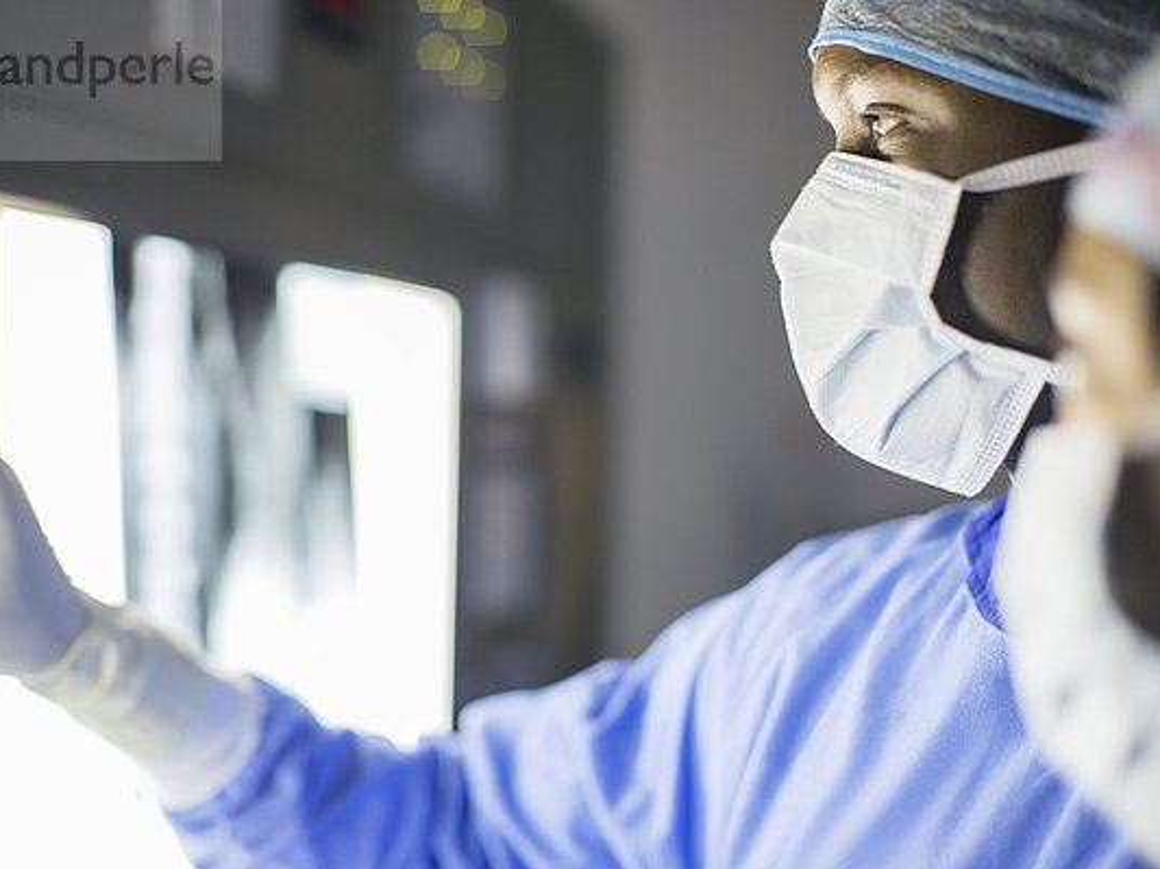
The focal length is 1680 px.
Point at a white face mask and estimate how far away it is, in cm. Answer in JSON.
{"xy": [895, 319], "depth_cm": 67.8}
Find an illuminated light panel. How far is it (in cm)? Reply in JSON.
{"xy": [390, 499], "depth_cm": 106.2}
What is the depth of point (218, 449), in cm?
88.1
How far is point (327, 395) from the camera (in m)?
0.976
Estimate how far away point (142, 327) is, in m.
0.817
